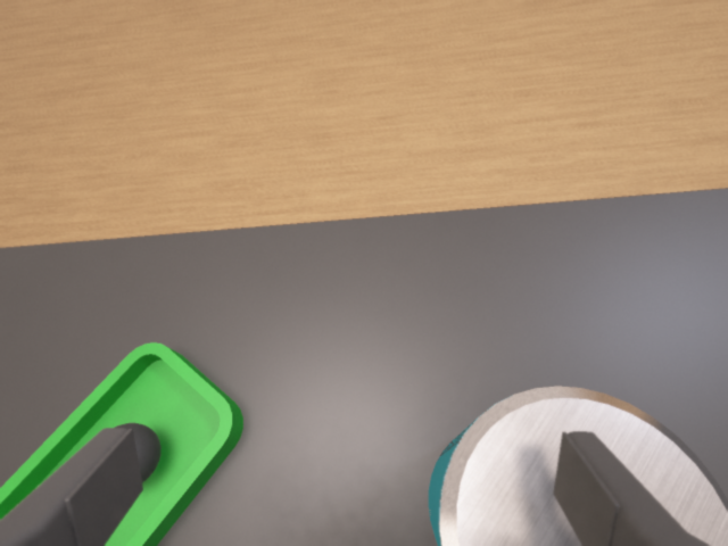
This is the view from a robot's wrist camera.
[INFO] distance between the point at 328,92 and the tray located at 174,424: 6 feet.
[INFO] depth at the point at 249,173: 5 feet.
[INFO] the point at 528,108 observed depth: 5 feet.
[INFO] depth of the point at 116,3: 7 feet.
